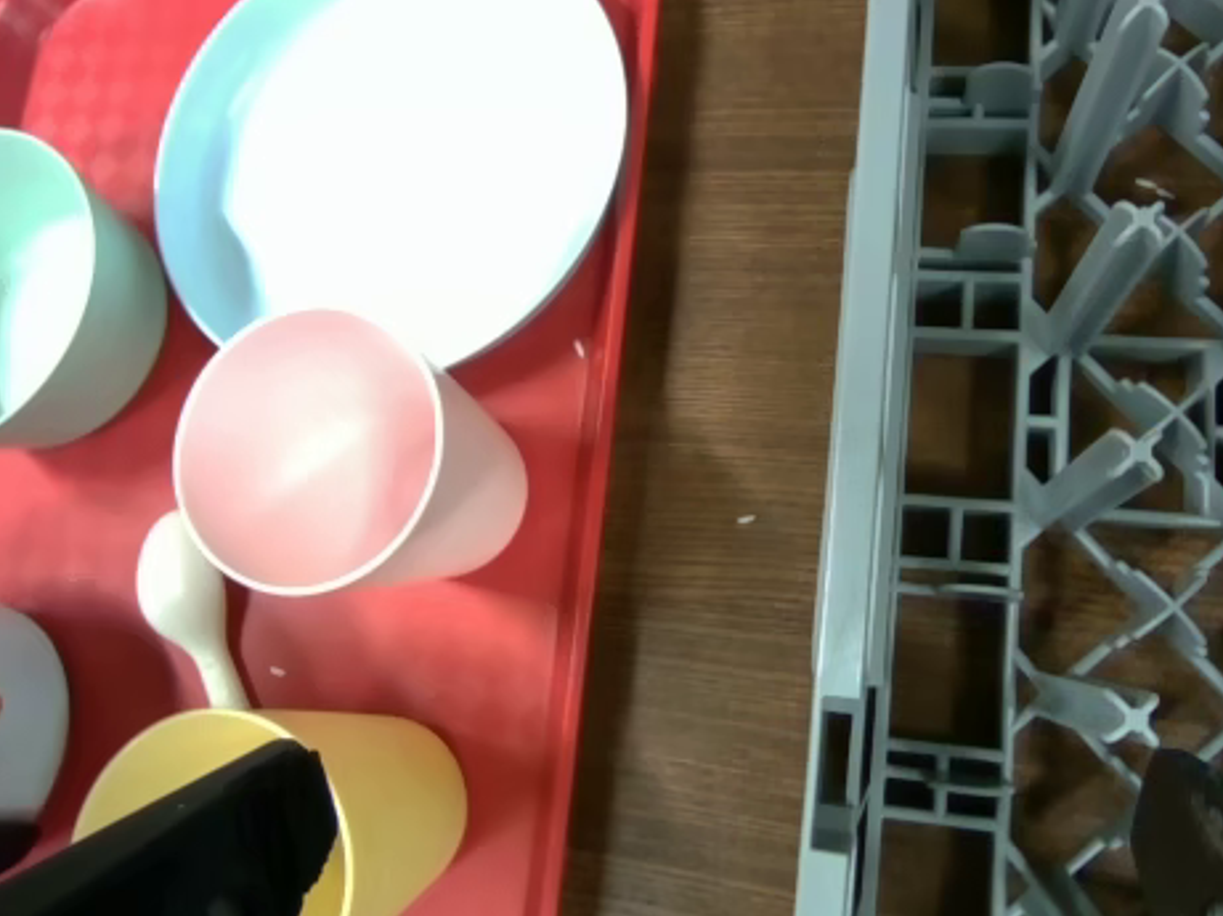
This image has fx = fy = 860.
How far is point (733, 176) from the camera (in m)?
0.306
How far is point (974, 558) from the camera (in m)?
0.258
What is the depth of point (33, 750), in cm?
28.5
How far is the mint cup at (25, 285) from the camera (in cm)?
31.6
